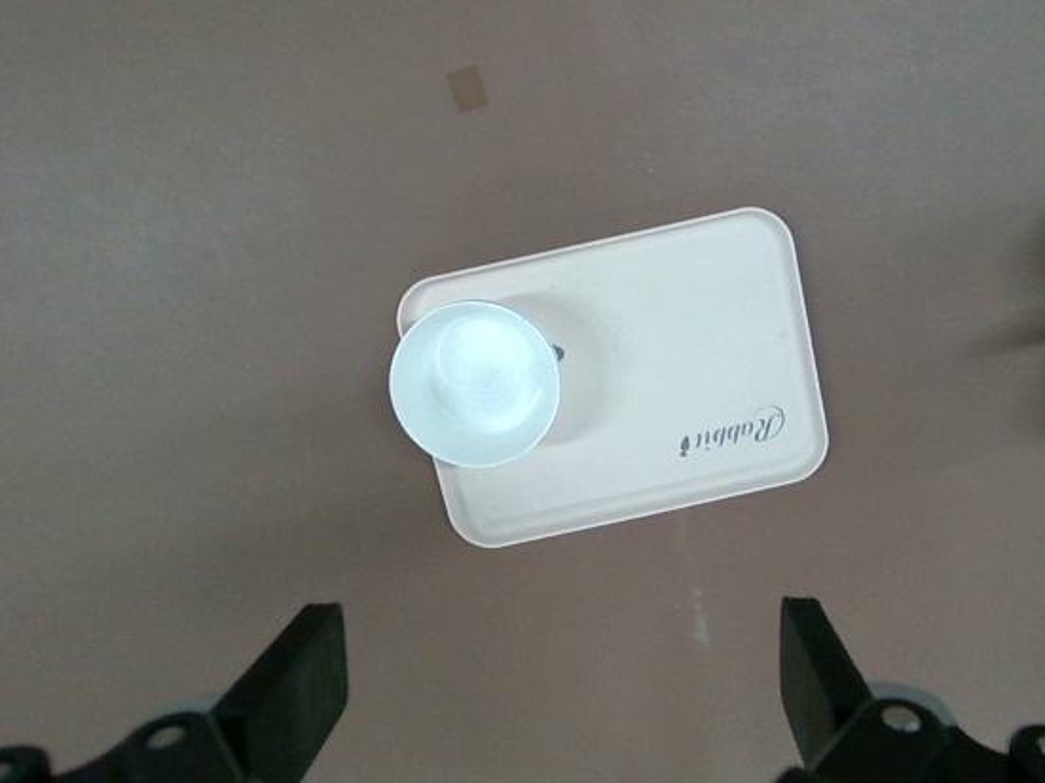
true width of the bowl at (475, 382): 12.0 cm
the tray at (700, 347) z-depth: 57.0 cm
